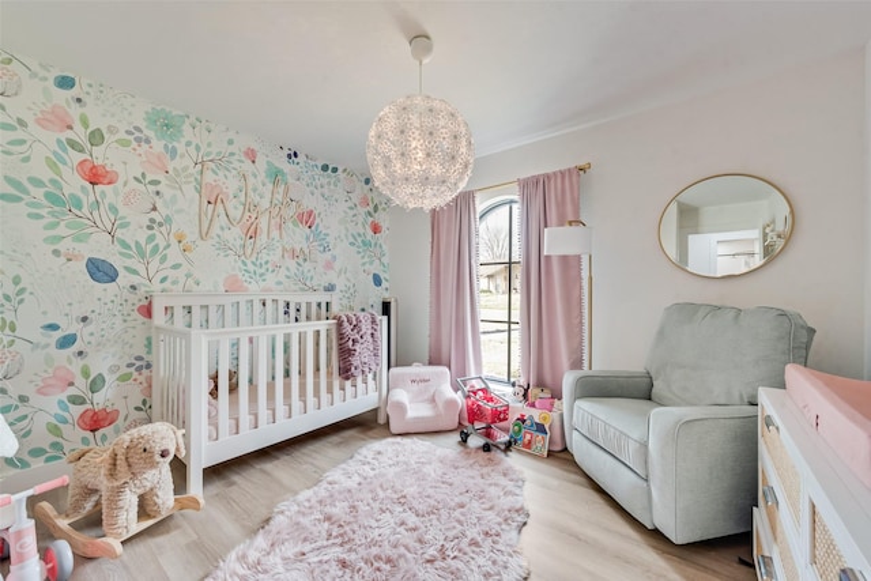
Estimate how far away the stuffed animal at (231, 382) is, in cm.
238.6
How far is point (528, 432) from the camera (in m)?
2.30
